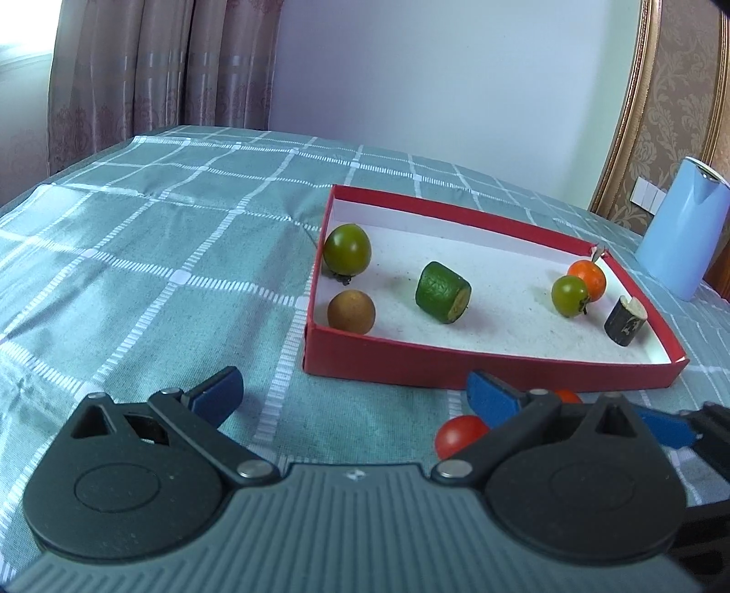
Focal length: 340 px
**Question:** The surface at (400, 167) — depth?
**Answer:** about 526 mm

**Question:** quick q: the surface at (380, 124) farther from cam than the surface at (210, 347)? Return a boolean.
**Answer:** true

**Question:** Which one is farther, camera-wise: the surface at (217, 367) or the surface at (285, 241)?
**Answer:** the surface at (285, 241)

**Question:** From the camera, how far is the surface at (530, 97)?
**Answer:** about 883 mm

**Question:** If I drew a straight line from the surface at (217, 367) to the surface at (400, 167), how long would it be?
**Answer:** about 459 mm

